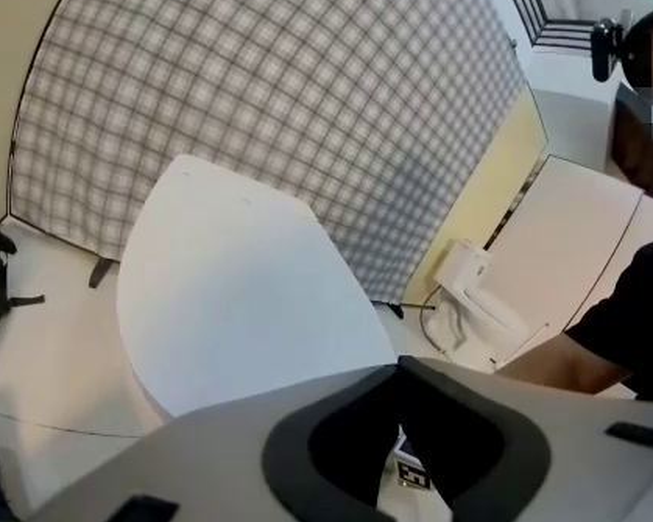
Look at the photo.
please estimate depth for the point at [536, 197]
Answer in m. Around 1.421 m.
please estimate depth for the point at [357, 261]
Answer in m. Around 1.171 m.
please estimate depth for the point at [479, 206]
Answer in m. Around 1.360 m.
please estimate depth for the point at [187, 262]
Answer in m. Around 0.292 m.
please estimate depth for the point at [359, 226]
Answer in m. Around 1.060 m.
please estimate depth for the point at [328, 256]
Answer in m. Around 0.522 m.
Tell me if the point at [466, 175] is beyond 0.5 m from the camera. yes
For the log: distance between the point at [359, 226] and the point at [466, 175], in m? I get 0.744 m.
